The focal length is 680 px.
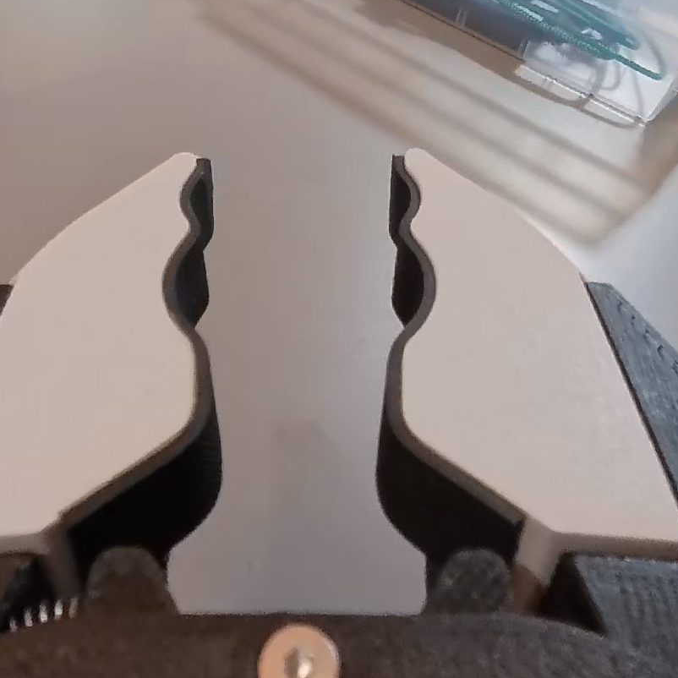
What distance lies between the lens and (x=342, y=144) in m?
0.31

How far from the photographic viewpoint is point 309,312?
0.794 feet

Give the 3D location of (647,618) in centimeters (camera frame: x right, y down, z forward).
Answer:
(2.6, 2.2, 6.4)

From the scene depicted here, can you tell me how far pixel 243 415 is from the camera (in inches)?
8.32

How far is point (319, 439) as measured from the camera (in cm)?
21.2

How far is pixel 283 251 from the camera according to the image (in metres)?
0.26

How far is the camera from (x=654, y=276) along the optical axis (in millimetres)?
294

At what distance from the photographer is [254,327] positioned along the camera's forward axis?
9.17 inches

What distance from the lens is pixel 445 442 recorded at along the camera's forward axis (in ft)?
0.25

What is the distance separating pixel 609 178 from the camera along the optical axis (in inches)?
13.28
